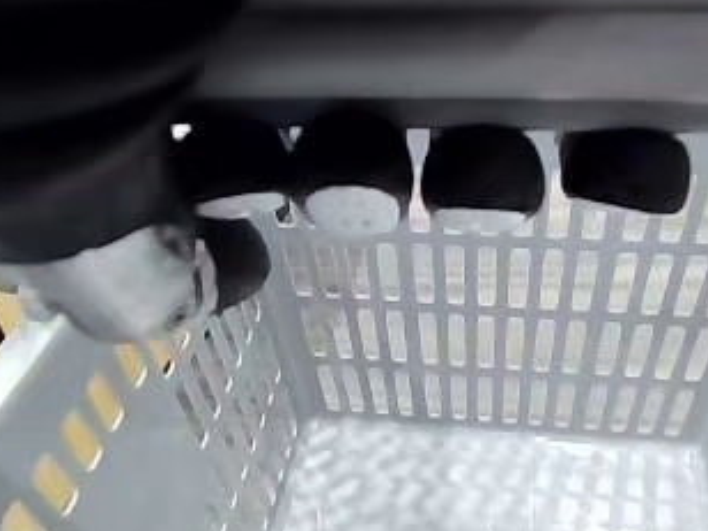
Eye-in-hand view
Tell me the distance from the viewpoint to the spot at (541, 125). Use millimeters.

The spot at (541, 125) sits about 82 millimeters away.

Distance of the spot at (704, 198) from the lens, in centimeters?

Roughly 27.2 centimeters.

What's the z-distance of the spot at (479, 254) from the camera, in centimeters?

About 31.2 centimeters.

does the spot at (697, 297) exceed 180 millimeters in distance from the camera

Yes.

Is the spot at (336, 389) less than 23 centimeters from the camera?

No.

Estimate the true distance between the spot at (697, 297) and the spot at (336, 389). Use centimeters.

My estimate is 19.0 centimeters.

